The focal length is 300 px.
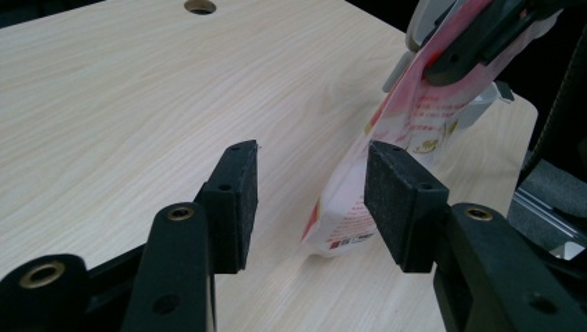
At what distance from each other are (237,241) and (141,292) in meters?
0.033

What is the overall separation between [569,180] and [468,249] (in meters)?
1.781

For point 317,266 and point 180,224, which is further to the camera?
point 317,266

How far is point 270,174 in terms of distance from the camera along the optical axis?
1.020 feet

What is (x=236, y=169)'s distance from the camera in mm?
90

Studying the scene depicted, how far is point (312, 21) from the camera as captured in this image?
516 mm

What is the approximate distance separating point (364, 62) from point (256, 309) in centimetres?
38.7

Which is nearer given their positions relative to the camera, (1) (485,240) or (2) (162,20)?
(1) (485,240)

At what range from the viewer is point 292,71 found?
422mm

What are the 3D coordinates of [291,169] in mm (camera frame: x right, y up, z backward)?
(-2, -3, -320)

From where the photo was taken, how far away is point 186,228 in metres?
0.068

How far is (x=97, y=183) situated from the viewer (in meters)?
0.269

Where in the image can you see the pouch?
(409, 118)

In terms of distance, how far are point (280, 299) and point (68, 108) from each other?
0.947 feet

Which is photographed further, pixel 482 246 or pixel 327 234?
pixel 327 234

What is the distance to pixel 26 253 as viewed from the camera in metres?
0.227

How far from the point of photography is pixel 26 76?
325 mm

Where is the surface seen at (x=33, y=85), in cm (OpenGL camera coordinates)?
(-27.9, 8.7, -32.0)
